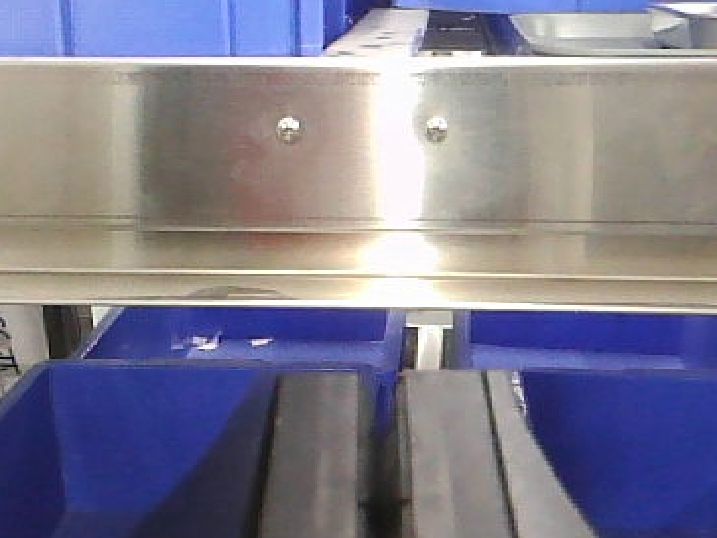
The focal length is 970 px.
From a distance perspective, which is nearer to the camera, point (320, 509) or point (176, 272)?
point (320, 509)

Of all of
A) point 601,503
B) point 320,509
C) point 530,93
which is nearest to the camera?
point 320,509

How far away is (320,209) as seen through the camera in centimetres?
36.5

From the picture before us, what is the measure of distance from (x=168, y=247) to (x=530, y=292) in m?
0.138

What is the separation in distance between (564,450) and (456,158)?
2.003 ft

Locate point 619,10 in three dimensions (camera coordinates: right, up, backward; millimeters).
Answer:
(162, 160, -587)

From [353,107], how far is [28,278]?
141mm

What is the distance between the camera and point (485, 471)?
95 mm

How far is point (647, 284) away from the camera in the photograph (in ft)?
1.198

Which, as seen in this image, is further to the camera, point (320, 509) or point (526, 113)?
point (526, 113)

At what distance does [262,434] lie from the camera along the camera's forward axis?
10.1 centimetres

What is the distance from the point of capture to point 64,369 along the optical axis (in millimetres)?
907

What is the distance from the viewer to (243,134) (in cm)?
35.8

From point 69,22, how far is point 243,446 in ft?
1.085

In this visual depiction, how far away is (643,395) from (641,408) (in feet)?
0.045

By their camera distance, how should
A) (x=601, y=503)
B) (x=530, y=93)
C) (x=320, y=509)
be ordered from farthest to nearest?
(x=601, y=503) → (x=530, y=93) → (x=320, y=509)

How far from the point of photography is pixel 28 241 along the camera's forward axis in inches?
14.58

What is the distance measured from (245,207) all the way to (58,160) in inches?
2.84

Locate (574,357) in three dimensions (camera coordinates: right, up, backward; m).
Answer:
(0.235, -0.096, -1.073)

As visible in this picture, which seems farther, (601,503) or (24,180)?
(601,503)

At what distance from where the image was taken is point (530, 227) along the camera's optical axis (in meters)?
0.361

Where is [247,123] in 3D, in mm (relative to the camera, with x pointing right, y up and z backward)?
(-41, 54, -356)

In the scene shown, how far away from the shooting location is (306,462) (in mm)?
96
